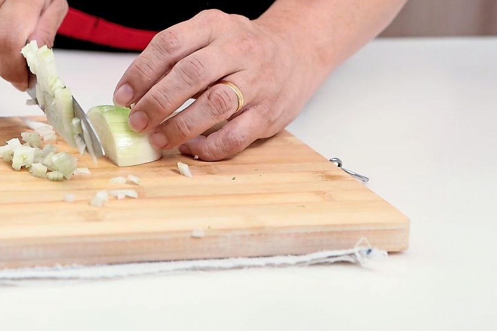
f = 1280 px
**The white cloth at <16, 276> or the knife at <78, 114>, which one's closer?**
In the comparison between the knife at <78, 114> and the white cloth at <16, 276>, the closer to the camera is the white cloth.

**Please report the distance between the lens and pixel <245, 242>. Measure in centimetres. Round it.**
The camera sees pixel <245, 242> at a depth of 70cm.

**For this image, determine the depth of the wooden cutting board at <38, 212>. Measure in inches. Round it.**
From where the picture was taken, the wooden cutting board at <38, 212> is about 28in away.

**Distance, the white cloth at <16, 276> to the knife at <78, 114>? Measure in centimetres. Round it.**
Going straight from the white cloth at <16, 276> to the knife at <78, 114> covers 15cm.

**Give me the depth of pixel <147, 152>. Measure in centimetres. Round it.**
In this image, the depth of pixel <147, 152> is roughly 80cm.

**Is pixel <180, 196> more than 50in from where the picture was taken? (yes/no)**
No.

